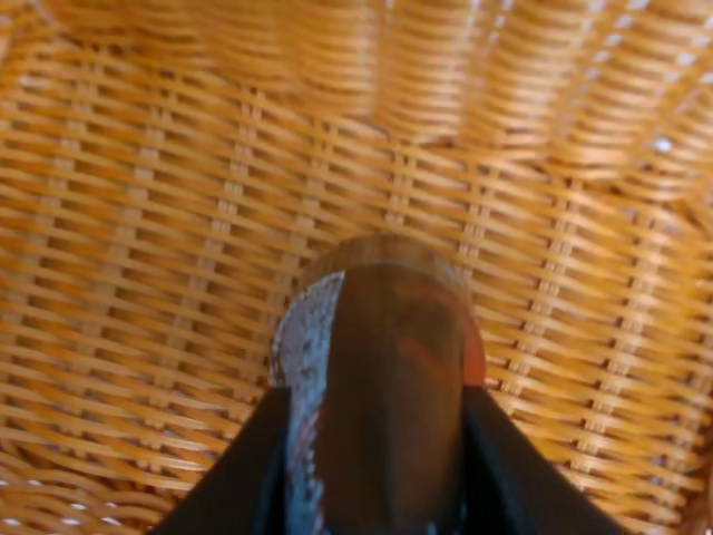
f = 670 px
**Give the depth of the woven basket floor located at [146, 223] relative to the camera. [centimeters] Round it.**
18 centimeters

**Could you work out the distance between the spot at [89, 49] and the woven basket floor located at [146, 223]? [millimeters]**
51 millimeters

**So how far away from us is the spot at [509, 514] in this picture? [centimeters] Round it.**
10 centimeters

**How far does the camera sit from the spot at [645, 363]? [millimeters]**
176 millimeters

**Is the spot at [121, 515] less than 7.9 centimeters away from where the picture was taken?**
No

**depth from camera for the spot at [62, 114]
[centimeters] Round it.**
19 centimeters

